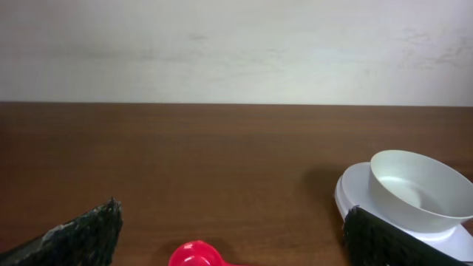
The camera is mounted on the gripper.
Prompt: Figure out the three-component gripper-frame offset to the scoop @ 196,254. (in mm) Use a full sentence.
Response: In gripper coordinates, the offset from the fingertips to the scoop @ 196,254 is 46 mm to the left, 174 mm down and 115 mm forward.

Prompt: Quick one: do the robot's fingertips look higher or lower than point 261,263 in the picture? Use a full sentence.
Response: The robot's fingertips are higher in the picture.

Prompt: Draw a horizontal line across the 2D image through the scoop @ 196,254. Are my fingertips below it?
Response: No.

